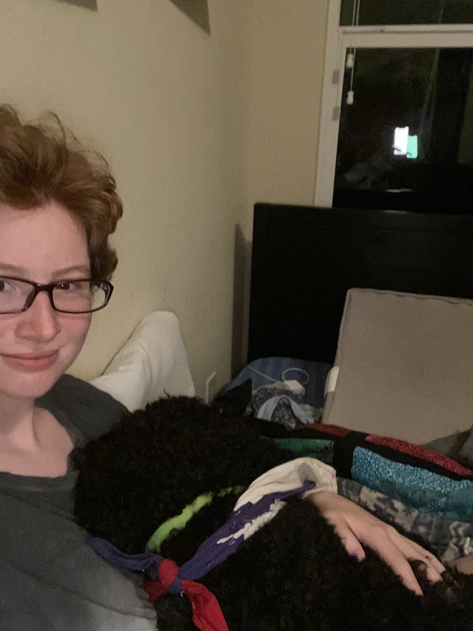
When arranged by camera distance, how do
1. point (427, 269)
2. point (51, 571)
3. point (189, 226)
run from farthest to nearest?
point (427, 269) > point (189, 226) > point (51, 571)

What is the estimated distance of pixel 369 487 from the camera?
109 cm

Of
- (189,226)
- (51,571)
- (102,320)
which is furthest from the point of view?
(189,226)

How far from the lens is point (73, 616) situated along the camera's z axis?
564 millimetres

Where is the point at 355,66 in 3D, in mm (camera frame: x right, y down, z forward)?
(513, -1070, 1930)

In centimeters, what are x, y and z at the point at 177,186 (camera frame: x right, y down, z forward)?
(-18, -39, 134)

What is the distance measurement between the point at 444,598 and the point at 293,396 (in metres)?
1.18

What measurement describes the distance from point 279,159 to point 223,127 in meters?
0.45

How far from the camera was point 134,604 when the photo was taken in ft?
2.03

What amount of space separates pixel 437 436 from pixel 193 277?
0.98 metres

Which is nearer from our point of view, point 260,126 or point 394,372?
point 394,372

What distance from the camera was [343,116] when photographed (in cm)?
200

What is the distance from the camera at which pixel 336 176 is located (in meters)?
2.07

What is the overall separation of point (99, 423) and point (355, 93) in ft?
5.92

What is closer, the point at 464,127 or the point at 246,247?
the point at 464,127

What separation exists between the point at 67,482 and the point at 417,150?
6.26 feet

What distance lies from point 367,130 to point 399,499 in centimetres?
158

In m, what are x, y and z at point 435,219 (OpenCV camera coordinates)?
(0.79, -0.38, 1.78)

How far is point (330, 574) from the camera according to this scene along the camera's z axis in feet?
2.08

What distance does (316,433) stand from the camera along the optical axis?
1.26m

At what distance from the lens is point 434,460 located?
1177 millimetres

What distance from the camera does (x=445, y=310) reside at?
1661 millimetres

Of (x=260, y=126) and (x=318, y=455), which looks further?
(x=260, y=126)
